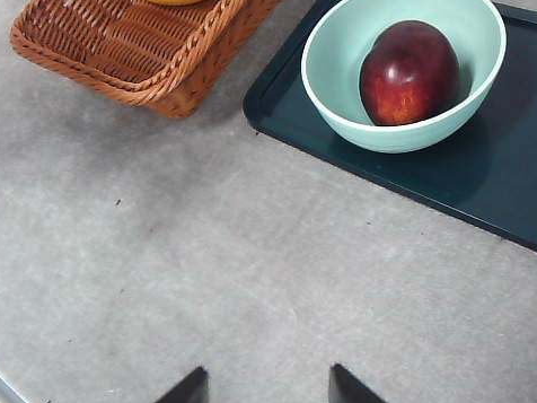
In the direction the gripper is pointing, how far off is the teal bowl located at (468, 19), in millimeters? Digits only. 252
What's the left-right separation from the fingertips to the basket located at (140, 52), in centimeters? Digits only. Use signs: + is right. -11.3
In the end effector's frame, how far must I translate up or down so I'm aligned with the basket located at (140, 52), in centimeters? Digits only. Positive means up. 8.0
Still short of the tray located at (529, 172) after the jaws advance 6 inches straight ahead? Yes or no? yes
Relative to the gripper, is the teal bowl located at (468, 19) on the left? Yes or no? no
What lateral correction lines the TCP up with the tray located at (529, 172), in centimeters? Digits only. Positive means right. 16.2
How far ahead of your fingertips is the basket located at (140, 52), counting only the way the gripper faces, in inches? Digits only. 15.4
